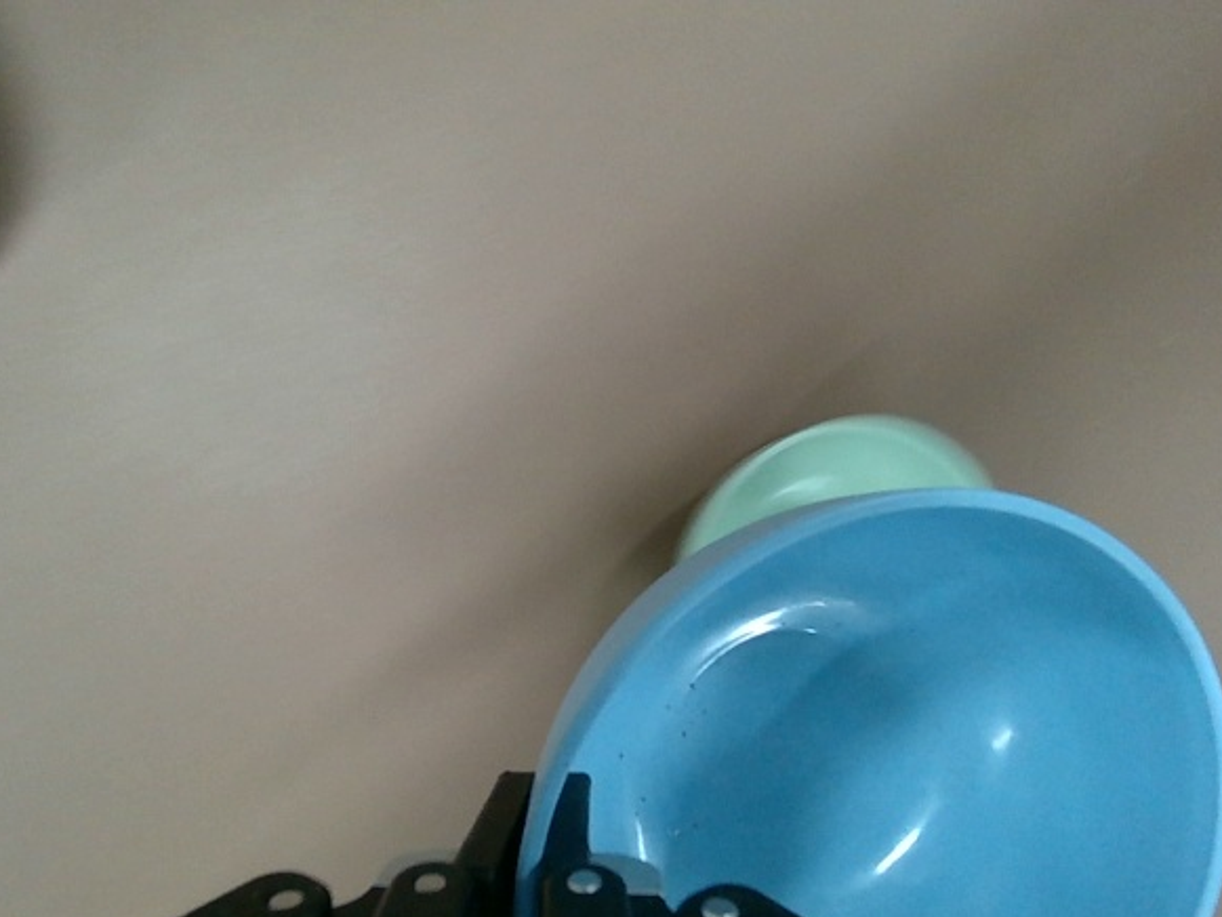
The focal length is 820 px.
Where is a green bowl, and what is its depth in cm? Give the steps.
Location: (863, 453)
Edges: (703, 501), (955, 443)
Span in the image = sqrt((955 - 703)**2 + (501 - 443)**2) = 259 px
Real span ~ 11.3 cm
Depth = focal length * real span / span in the image = 820 * 11.3 / 259 = 35.8 cm
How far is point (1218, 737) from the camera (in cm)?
14.9
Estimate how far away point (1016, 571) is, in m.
0.156
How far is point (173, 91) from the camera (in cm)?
28.8
